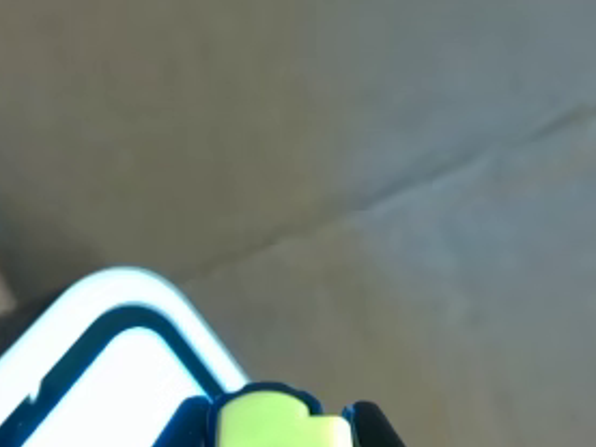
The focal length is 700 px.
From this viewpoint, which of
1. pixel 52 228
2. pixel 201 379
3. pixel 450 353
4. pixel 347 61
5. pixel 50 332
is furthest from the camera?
pixel 52 228

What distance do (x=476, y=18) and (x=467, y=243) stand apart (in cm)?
6.1

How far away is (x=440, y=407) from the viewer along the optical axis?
0.705 feet

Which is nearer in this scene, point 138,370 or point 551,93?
point 138,370

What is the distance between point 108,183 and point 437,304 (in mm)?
107

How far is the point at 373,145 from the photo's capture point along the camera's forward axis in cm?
19.1

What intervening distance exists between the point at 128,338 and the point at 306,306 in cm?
7.7

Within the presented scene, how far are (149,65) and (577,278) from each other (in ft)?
0.438

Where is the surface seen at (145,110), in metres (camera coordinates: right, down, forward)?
(-0.046, -0.034, 0.206)

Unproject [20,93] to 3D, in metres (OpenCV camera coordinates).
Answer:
(-0.087, -0.041, 0.215)

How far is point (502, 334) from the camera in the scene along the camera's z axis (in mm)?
201

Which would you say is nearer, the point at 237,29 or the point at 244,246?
the point at 237,29

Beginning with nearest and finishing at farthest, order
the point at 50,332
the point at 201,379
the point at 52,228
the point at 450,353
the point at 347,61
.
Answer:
1. the point at 50,332
2. the point at 201,379
3. the point at 347,61
4. the point at 450,353
5. the point at 52,228

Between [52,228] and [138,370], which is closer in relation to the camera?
[138,370]

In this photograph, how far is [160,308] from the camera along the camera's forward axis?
15.8 centimetres

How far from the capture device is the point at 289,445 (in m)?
0.081

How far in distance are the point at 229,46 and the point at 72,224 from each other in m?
0.082

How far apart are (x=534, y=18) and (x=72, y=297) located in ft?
0.413

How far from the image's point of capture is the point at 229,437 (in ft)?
0.267

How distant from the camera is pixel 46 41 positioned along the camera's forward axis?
0.207 metres

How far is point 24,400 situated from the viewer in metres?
0.130

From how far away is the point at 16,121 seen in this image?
0.719 feet

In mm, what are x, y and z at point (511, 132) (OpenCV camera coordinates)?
(55, -24, 181)
